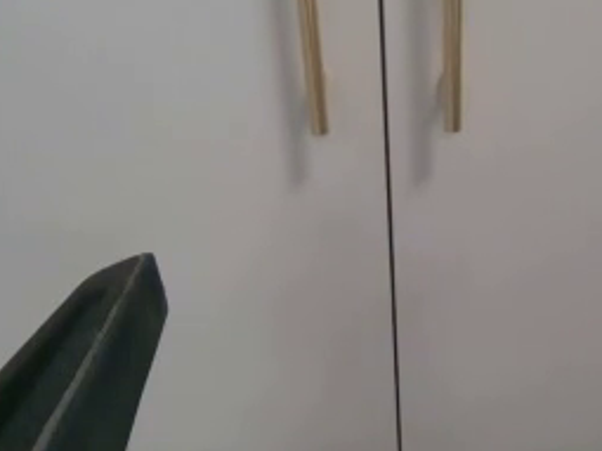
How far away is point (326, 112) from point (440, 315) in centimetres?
18.0

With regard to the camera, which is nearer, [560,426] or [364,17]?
[364,17]

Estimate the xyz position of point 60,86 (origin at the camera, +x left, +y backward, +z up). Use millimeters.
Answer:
(142, -494, 82)

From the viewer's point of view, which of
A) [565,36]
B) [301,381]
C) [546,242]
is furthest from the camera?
[301,381]

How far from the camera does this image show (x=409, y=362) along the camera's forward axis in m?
0.574

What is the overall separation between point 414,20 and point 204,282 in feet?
0.753

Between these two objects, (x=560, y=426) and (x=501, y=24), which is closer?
(x=501, y=24)

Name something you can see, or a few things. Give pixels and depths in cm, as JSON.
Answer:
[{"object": "cabinet doors", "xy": [589, 230], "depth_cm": 50.7}]

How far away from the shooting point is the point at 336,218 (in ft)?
1.705

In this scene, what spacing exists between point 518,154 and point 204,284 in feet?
0.766

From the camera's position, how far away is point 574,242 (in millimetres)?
512

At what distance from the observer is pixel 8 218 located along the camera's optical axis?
0.542 m

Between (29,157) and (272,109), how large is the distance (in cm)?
15.9

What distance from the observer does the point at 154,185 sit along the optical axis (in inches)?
20.48

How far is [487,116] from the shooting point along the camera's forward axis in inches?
18.76

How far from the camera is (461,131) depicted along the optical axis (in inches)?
18.12

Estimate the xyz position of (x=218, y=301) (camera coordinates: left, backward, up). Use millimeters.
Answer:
(58, -561, -55)

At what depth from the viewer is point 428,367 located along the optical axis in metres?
0.575
